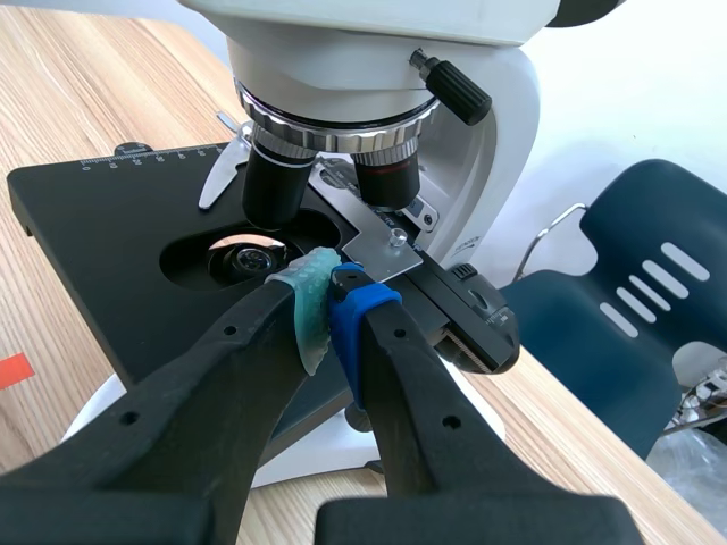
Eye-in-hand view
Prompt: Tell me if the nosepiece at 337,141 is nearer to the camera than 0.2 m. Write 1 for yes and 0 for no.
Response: 1

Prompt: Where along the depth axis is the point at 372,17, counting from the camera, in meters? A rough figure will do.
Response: It's about 0.10 m away.

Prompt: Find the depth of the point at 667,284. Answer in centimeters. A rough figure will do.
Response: Around 98 cm.

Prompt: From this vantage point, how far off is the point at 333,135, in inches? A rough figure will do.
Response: Depth: 5 in.

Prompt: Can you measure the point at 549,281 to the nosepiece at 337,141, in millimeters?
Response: Roughly 1117 mm.

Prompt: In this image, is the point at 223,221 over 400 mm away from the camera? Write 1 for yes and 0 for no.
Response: 0

